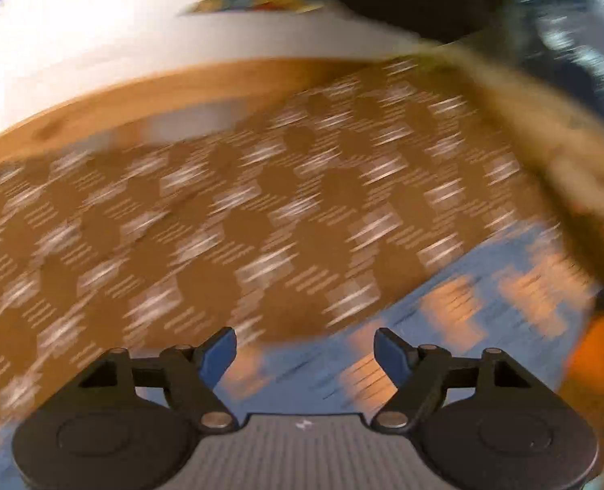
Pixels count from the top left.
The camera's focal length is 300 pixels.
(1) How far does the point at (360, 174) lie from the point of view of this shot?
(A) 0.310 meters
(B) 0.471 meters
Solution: A
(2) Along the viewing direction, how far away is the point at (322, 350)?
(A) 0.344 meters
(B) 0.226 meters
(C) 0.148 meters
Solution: B
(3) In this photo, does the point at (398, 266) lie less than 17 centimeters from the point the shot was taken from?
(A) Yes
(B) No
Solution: B
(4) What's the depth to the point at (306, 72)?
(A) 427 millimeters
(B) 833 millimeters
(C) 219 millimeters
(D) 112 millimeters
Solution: A
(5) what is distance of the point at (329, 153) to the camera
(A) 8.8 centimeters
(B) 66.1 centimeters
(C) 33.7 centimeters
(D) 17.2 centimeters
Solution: C
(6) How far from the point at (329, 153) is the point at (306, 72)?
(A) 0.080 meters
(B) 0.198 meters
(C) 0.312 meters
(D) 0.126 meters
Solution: B
